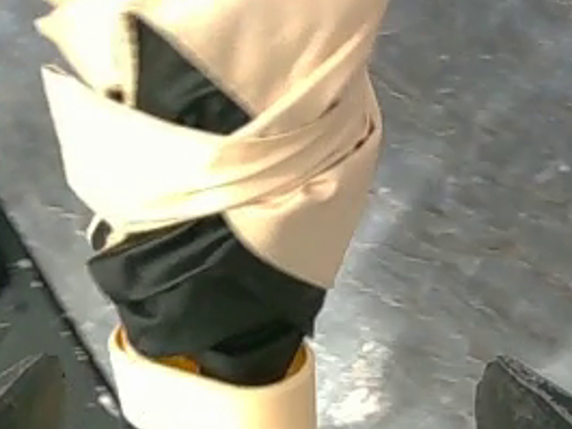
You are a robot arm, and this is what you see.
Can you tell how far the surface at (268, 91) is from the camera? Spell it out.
one hundred fifty-two millimetres
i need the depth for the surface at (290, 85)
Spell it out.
one hundred fifty-two millimetres
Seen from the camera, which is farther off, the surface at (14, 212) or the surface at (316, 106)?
the surface at (14, 212)
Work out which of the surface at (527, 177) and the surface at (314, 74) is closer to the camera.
the surface at (314, 74)
